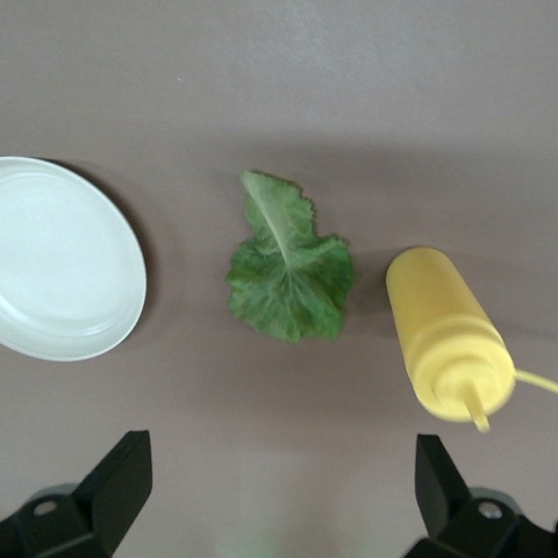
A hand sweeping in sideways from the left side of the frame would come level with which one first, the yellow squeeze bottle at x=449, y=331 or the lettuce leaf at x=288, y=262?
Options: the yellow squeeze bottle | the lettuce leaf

the lettuce leaf

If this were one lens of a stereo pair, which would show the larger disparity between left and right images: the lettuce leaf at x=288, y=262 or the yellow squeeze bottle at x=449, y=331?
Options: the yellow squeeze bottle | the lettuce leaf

the yellow squeeze bottle

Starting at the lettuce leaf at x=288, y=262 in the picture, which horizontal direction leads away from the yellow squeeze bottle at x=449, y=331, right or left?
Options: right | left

left

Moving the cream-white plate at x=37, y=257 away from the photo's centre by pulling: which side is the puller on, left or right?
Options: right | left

left

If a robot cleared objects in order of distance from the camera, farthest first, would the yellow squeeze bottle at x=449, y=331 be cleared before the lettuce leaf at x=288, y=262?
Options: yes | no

no

